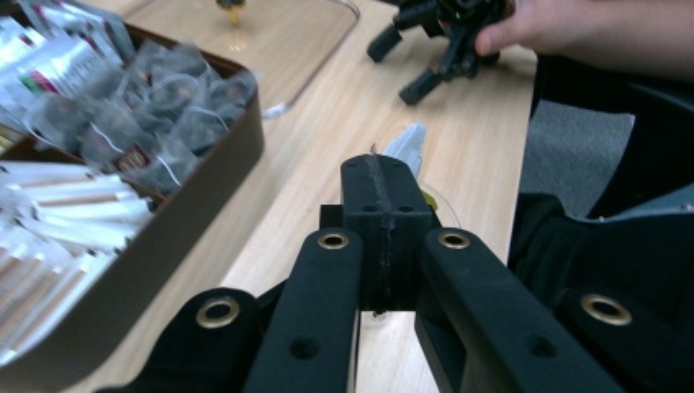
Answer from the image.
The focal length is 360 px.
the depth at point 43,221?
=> About 20.7 centimetres from the camera.
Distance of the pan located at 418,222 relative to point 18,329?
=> I don't see any pan in this image.
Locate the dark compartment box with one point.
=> 169,234
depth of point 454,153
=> The camera is 34.0 centimetres from point 454,153.
